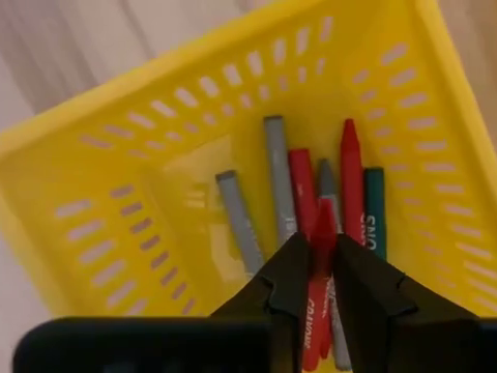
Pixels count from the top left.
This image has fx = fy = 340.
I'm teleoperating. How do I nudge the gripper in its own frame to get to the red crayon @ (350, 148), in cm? 1.1 cm to the right / 2.5 cm up / 2.9 cm forward
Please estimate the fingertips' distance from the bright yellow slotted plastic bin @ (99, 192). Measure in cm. Around 7.2 cm
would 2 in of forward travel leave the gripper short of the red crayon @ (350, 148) No
